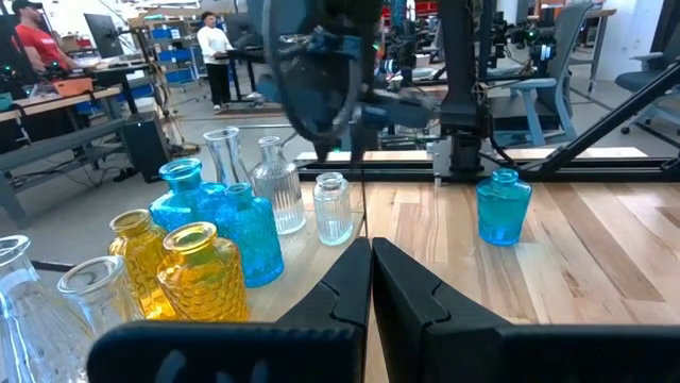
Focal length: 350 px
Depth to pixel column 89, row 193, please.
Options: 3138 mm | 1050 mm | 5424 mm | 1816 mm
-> 3138 mm
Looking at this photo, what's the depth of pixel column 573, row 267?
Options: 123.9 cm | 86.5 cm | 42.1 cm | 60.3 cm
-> 42.1 cm
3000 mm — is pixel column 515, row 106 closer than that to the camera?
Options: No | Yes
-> Yes
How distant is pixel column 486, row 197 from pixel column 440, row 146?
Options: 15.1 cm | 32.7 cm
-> 32.7 cm
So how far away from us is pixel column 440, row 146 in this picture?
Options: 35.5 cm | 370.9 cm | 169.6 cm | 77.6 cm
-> 77.6 cm
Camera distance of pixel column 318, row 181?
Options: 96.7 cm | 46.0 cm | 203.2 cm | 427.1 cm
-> 46.0 cm
